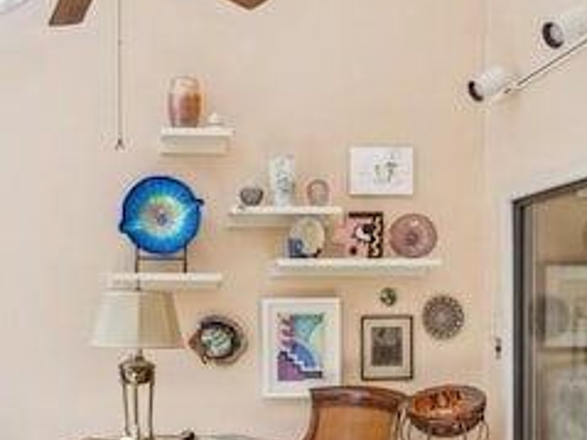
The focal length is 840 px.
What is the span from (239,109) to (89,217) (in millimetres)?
1087

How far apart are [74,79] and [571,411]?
10.7 feet

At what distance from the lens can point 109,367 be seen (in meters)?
4.75

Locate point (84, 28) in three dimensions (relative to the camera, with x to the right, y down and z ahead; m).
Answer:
(-1.22, -1.10, 4.91)

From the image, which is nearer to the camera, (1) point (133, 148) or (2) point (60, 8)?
(2) point (60, 8)

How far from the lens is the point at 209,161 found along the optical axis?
4956 millimetres

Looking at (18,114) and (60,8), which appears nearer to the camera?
(60,8)

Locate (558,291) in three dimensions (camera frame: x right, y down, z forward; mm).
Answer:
(1377, 388, 4547)

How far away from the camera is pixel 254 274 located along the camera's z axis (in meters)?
4.94

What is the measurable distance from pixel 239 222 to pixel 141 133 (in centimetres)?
77

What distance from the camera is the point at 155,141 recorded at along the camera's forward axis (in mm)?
4902

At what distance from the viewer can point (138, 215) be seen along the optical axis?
15.5 ft

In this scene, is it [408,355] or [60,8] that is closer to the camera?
[60,8]

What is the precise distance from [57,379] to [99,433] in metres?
0.40

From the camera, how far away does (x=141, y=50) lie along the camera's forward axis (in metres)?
4.96

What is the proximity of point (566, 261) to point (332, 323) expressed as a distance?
1.32 m

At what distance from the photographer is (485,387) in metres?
5.09

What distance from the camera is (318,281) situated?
16.4ft

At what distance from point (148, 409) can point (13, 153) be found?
1657mm

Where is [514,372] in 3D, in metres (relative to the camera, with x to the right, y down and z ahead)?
(1.26, 0.89, 4.90)

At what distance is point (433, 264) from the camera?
193 inches
